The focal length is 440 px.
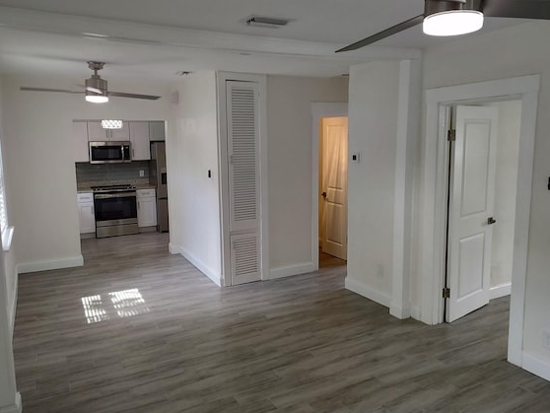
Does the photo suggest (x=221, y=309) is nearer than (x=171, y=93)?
Yes

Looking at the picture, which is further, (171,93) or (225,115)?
(171,93)

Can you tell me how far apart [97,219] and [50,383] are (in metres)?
5.13

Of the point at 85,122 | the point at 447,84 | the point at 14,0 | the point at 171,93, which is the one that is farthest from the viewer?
the point at 85,122

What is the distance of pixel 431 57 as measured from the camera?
3805 mm

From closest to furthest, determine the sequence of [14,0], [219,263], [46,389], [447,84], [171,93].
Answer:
[14,0] < [46,389] < [447,84] < [219,263] < [171,93]

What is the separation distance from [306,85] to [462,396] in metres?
3.82

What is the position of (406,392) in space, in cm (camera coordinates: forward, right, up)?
(301, 90, -128)

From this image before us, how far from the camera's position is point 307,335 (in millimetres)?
3903

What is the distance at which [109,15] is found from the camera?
2714mm

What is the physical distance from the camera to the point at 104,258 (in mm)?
6579

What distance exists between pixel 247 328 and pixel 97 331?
1.39 m

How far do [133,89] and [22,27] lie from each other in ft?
11.5

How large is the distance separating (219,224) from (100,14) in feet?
9.25

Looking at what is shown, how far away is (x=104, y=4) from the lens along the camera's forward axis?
8.21 ft

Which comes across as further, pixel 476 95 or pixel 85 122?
pixel 85 122

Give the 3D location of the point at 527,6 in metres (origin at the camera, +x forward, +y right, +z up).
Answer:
(1.60, 0.93, 0.73)

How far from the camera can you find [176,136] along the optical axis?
6426 millimetres

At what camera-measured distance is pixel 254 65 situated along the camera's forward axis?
4.51 metres

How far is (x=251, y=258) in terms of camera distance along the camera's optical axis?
536cm

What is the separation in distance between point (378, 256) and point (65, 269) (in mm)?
4168

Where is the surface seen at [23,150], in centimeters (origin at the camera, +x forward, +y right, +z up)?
(561, -320, 71)

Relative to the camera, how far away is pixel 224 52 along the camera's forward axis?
3706mm
